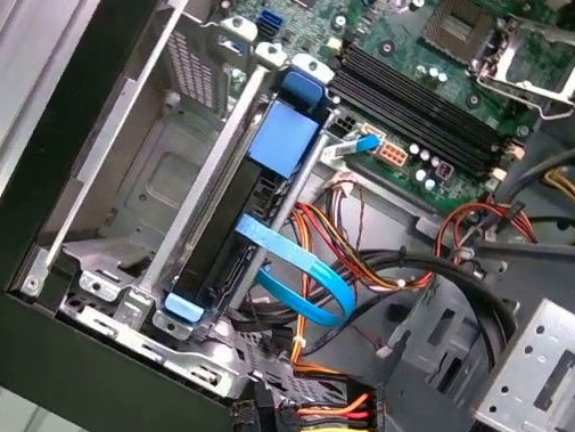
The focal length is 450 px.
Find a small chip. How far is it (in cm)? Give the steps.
Location: (459, 25)
Opposite edges: (434, 13), (484, 43)
Apparent size = sqrt((484 - 434)^2 + (43 - 13)^2) = 58 px
Real size: about 4.3 cm
Depth = focal length * real size / apparent size = 450 * 4.3 / 58 = 33.4 cm
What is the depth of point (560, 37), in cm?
31.6
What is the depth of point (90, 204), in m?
0.276
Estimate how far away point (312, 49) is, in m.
0.325
